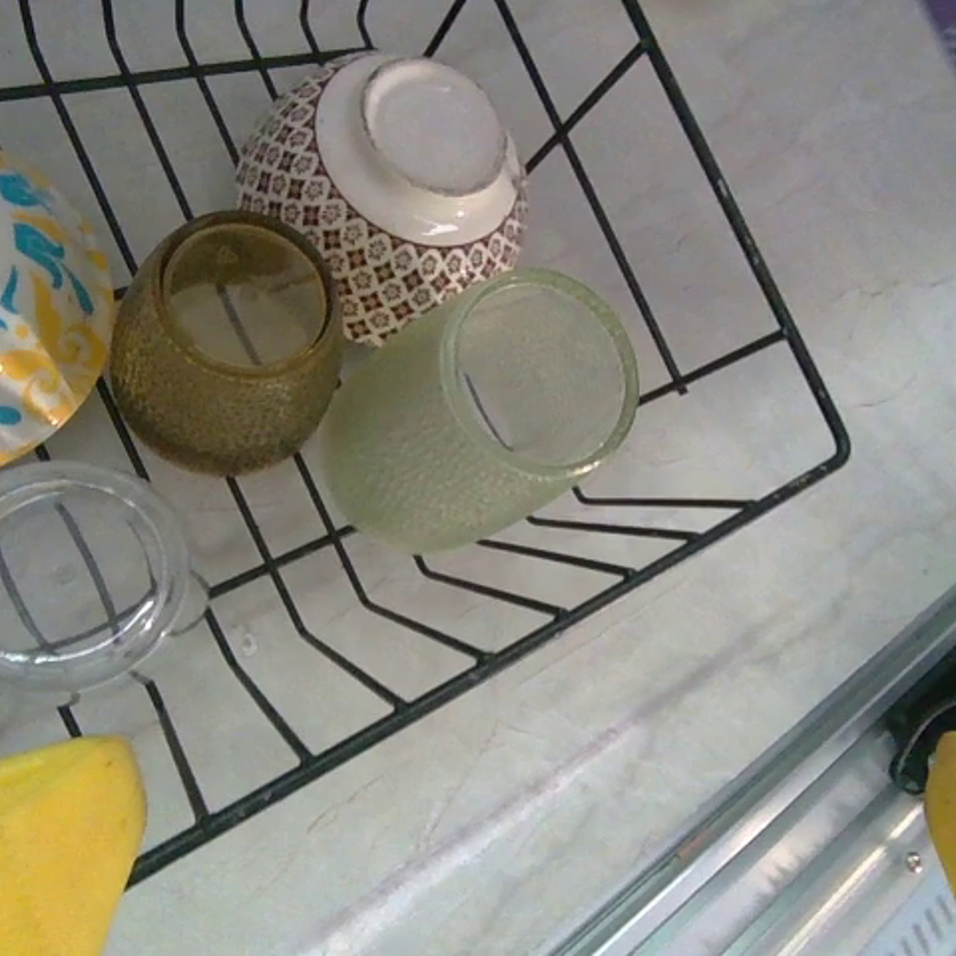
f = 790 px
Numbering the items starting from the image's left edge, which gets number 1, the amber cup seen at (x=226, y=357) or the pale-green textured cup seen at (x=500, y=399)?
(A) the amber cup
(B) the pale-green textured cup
A
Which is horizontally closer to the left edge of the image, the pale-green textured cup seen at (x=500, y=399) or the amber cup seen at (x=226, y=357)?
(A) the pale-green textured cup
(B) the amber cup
B
